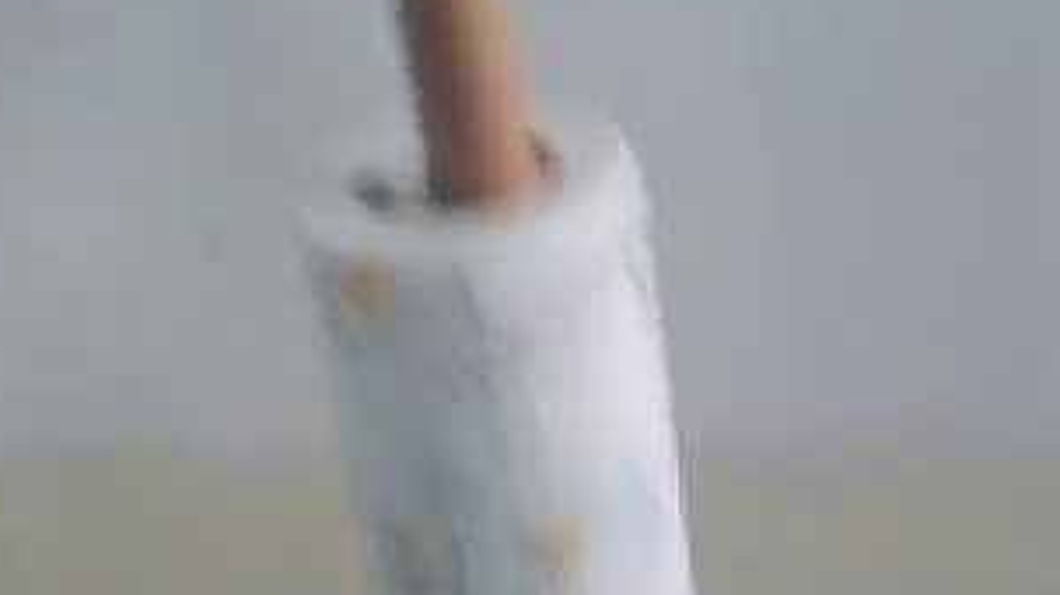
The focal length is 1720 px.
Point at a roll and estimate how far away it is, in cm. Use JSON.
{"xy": [491, 337], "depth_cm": 37.7}
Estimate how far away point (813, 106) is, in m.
0.711
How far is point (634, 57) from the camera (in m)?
0.720
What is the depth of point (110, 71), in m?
0.785
